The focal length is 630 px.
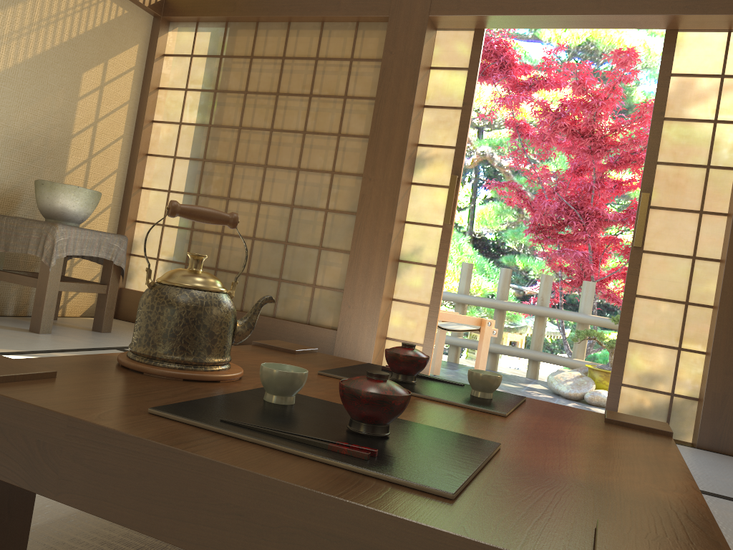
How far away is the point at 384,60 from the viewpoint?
396 centimetres

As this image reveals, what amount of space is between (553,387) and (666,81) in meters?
2.62

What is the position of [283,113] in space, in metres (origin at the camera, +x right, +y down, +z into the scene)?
(-0.56, -1.10, 4.31)

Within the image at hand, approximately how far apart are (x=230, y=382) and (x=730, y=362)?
9.59 feet

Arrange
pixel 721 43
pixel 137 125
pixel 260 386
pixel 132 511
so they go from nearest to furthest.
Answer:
1. pixel 132 511
2. pixel 260 386
3. pixel 721 43
4. pixel 137 125

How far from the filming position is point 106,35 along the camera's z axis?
4.28m

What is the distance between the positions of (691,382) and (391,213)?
191cm

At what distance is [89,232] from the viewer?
3549mm

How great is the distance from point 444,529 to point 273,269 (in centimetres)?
376

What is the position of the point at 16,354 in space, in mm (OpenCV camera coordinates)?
(-1507, 340, 2730)

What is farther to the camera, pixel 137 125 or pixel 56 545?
pixel 137 125

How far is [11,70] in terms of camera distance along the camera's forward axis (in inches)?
145

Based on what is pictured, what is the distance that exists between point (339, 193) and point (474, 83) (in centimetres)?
109

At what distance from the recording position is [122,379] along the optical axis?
3.19ft

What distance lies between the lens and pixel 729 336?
318 cm

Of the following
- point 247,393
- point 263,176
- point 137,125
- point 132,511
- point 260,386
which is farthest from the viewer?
point 137,125

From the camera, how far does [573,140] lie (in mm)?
6242

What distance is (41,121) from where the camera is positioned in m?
3.92

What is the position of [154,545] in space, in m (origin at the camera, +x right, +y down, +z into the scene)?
(-0.40, 0.50, 1.18)

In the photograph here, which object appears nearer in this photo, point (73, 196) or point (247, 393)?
point (247, 393)

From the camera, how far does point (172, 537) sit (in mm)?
672

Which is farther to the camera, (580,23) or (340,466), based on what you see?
(580,23)

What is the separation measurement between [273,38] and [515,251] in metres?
6.26
